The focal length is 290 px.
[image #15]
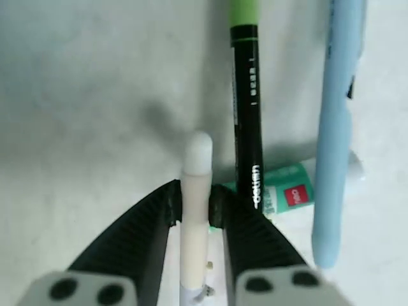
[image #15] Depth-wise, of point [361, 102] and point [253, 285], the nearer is point [253, 285].
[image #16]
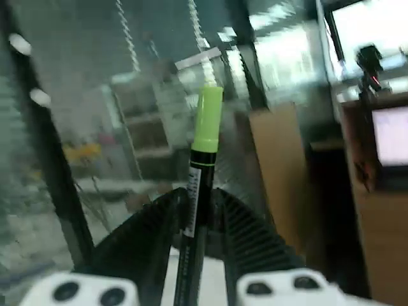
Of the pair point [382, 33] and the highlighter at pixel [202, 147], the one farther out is point [382, 33].
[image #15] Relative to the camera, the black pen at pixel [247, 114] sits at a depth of 118 mm.
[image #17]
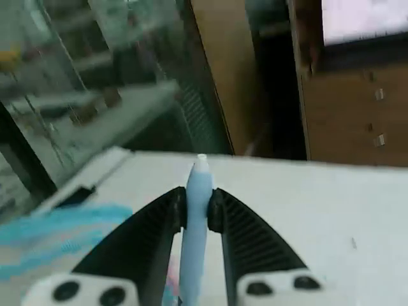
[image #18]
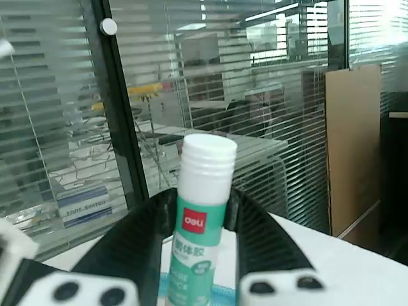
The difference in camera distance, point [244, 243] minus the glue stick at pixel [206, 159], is -24 mm.
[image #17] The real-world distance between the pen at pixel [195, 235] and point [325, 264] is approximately 293 mm.
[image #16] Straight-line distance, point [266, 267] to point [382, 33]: 2564 mm.
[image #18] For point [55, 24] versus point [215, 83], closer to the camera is point [55, 24].
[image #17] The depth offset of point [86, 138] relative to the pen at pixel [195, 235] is 712 mm.
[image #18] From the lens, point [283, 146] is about 1094 mm away.
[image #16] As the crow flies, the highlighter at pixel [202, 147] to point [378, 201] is 1298 mm.
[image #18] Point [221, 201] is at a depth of 126 mm.
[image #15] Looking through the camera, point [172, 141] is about 136 mm away.
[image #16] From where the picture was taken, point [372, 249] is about 1256 mm away.
